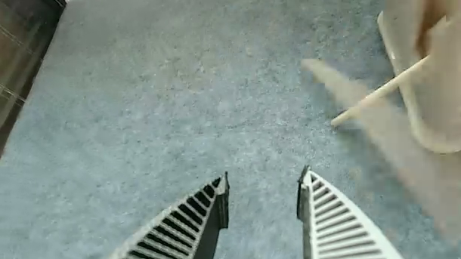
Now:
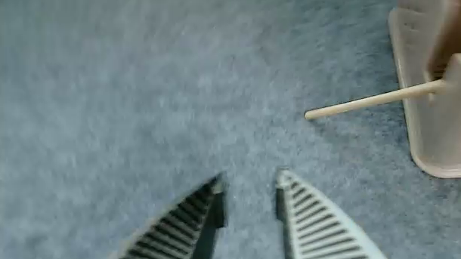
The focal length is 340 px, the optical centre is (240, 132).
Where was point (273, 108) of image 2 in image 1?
[286, 118]
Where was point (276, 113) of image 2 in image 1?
[288, 122]
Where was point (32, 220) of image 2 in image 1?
[87, 245]
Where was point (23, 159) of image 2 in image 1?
[75, 195]
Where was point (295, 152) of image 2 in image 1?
[310, 153]
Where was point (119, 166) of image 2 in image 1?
[157, 188]
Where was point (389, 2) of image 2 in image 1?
[376, 13]
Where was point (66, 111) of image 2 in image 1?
[109, 148]
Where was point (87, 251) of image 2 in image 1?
out of view
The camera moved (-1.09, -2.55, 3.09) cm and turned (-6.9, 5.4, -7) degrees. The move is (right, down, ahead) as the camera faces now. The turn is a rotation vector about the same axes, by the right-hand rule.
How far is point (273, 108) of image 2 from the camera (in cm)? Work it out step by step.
Same point in image 1: (286, 118)
Lens distortion: small
Corrected for the turn = (286, 118) rotated by (6.9, -5.4, 7) degrees = (258, 81)
Shift in y = 81 - 108 = -27 px
Pixels from centre = 81 - 132 = -51 px
Depth = (focal length * move down - pixels from centre * move ahead) / shift = (340 * (-2.55) - (-51) * 3.09) / (-27) = (-867 - (-157.59)) / (-27) = -709.41 / (-27) = 26.3 cm
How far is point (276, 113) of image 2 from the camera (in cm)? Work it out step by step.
Same point in image 1: (288, 122)
Lens distortion: small
Corrected for the turn = (288, 122) rotated by (6.9, -5.4, 7) degrees = (259, 85)
Shift in y = 85 - 113 = -28 px
Pixels from centre = 85 - 132 = -47 px
Depth = (focal length * move down - pixels from centre * move ahead) / shift = (340 * (-2.55) - (-47) * 3.09) / (-28) = (-867 - (-145.23)) / (-28) = -721.77 / (-28) = 25.8 cm
